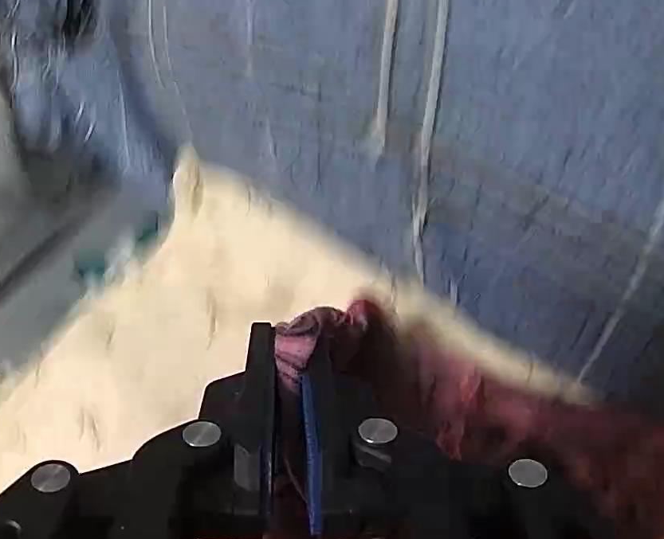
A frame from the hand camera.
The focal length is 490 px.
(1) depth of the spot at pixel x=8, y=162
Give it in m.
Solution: The camera is 0.280 m from the spot at pixel x=8, y=162.
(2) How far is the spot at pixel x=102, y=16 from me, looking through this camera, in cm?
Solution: Estimated at 19.3 cm.
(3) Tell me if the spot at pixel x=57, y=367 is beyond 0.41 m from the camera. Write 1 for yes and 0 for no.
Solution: 0
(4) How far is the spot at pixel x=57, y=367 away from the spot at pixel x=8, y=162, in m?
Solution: Close to 0.155 m.
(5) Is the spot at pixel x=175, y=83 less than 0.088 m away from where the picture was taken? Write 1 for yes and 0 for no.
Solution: 0
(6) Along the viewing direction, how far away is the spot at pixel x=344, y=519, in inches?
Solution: Roughly 2.7 in.
